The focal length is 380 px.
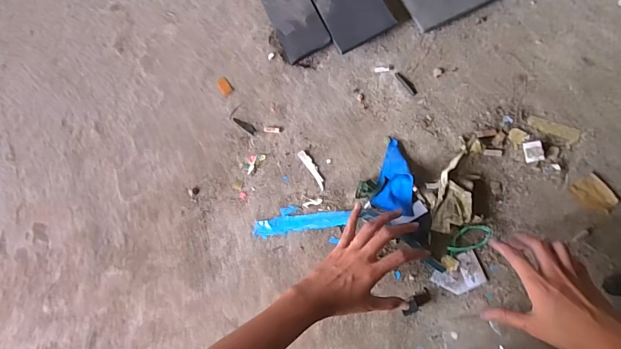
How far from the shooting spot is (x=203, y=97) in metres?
0.57

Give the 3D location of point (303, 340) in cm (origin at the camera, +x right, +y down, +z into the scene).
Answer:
(-0.9, 22.2, 50.0)

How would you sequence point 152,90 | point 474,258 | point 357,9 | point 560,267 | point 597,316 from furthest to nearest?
point 152,90
point 357,9
point 474,258
point 560,267
point 597,316

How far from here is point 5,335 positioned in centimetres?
55.7

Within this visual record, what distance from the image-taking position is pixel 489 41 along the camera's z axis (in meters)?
0.51

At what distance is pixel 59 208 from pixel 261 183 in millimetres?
308

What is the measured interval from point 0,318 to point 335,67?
24.01 inches

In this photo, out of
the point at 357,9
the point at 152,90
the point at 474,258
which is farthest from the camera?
the point at 152,90

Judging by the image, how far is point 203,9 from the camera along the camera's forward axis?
58.9 centimetres

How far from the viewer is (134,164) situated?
571mm

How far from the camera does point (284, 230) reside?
0.52 meters

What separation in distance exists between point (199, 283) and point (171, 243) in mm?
70

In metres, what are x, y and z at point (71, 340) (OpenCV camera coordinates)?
(-0.342, 0.237, 0.543)

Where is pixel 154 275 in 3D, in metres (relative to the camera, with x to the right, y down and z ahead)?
(-0.221, 0.145, 0.542)

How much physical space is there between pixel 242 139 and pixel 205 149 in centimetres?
5.6

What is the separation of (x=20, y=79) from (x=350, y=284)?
0.60m

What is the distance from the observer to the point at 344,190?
51.3 cm

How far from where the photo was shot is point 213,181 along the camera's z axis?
0.55 metres

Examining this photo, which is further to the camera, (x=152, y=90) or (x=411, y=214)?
(x=152, y=90)

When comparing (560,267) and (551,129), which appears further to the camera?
(551,129)

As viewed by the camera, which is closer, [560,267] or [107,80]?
[560,267]

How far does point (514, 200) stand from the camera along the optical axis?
1.573ft

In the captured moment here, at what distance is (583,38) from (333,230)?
1.302 ft
